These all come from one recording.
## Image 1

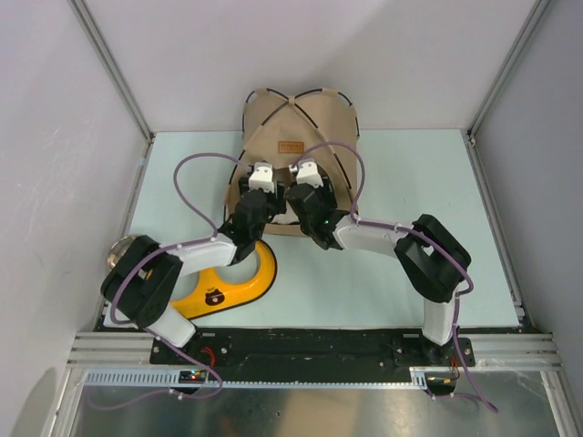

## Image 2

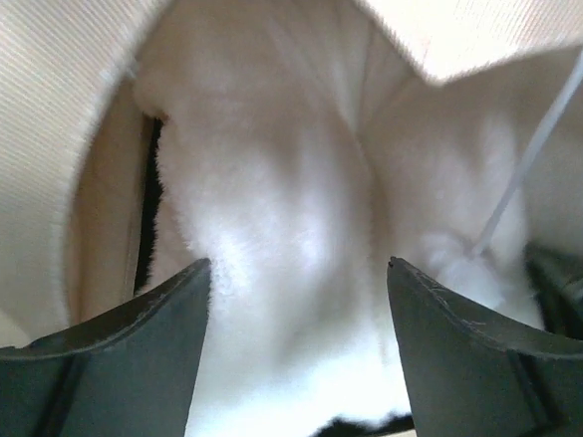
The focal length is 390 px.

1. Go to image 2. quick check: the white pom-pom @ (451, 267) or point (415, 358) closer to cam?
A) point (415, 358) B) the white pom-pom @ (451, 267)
A
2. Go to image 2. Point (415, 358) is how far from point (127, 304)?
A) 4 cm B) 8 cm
B
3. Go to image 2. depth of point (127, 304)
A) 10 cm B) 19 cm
A
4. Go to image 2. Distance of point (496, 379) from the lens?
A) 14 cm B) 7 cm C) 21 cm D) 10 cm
B
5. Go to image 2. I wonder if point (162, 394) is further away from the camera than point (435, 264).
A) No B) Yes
A
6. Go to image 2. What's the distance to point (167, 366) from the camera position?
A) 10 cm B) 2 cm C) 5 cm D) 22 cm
A
